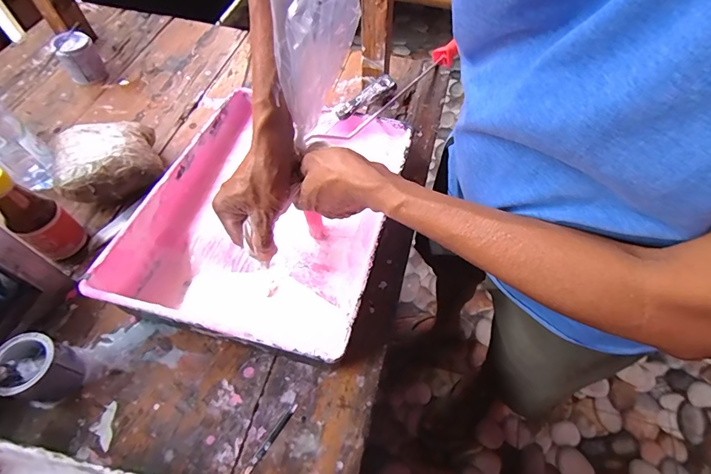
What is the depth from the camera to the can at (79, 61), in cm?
67.1
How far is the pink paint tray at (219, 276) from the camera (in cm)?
50.8
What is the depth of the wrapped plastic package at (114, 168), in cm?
54.1
